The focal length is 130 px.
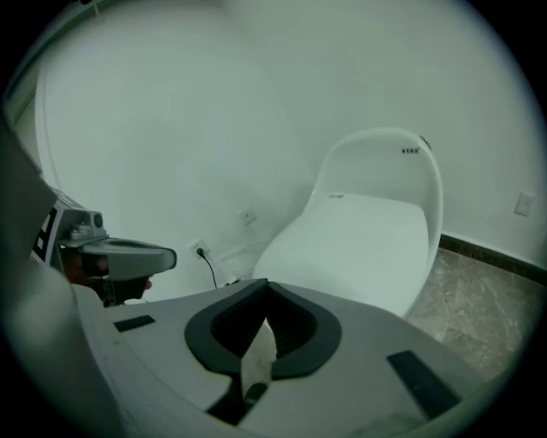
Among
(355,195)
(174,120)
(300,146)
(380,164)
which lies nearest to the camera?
(380,164)

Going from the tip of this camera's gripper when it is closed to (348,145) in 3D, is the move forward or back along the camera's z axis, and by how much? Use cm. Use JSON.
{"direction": "forward", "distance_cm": 22.5}

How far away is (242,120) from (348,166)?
0.599 meters

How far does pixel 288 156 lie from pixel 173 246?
2.791 feet

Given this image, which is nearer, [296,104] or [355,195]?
[355,195]

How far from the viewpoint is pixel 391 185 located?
0.870 feet

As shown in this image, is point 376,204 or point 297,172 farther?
point 297,172

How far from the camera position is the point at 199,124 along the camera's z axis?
1.635ft

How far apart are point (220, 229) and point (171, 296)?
54.1cm

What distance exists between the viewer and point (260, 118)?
636mm

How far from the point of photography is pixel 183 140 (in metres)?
0.485

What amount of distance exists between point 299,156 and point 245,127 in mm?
396

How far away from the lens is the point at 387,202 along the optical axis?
0.864ft

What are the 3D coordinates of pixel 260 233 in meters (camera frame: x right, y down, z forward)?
(-0.081, 0.096, 0.799)

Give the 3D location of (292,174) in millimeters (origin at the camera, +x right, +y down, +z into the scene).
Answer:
(129, -289, 823)

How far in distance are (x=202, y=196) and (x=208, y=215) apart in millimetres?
102

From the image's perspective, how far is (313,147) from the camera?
0.741 metres

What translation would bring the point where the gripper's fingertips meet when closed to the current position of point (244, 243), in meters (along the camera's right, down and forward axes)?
(-0.164, 0.097, 0.655)

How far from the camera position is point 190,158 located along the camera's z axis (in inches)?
20.74

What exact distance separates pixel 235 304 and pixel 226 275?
2.582ft

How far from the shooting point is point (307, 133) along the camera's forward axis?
27.89 inches

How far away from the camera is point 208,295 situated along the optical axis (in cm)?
7.1

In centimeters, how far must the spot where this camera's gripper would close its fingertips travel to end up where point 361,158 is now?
40.6

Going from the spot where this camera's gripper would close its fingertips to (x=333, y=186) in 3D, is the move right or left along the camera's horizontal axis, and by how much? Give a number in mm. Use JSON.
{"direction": "right", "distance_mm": 214}

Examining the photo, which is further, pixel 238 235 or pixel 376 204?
pixel 238 235

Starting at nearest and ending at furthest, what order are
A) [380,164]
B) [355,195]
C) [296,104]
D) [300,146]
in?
[380,164], [355,195], [296,104], [300,146]

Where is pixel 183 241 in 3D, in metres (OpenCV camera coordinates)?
(-0.471, 0.121, 0.593)
